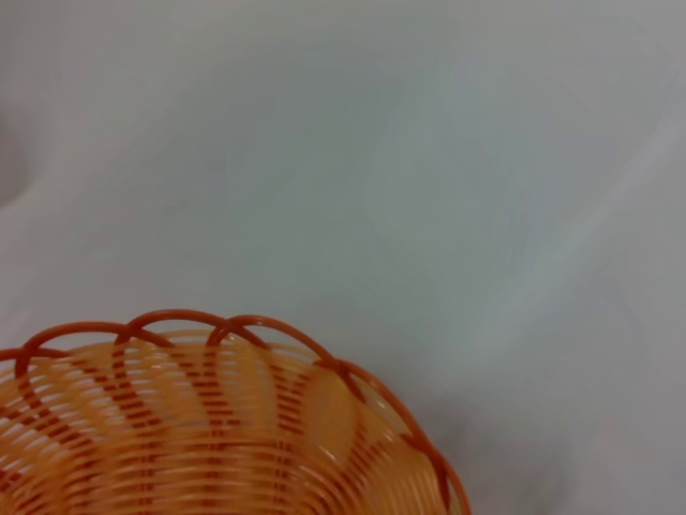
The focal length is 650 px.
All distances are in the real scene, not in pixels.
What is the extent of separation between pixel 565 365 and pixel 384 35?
0.171 metres

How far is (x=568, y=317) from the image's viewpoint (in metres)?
0.239

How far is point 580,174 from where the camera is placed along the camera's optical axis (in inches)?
10.41

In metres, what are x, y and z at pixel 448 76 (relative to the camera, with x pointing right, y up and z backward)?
(0.044, 0.082, -0.292)

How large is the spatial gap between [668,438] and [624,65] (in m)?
0.160

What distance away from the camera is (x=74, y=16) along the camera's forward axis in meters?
0.326

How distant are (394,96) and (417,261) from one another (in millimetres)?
82

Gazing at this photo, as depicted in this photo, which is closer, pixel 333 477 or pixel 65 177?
pixel 333 477

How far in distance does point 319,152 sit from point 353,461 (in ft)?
0.425

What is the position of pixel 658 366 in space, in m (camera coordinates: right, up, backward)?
(0.108, -0.037, -0.229)

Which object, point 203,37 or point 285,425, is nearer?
point 285,425

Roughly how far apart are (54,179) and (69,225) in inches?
1.01

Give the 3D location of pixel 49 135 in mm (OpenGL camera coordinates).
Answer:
(-135, 55, -294)

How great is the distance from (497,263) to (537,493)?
83mm

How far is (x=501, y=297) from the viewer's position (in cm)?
24.4

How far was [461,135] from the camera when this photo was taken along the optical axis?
277 mm

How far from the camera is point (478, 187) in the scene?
266 mm

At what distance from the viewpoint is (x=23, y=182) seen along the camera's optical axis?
0.284 metres

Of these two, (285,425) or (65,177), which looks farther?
(65,177)

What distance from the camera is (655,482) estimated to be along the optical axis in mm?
212

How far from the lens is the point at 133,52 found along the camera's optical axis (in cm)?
31.3
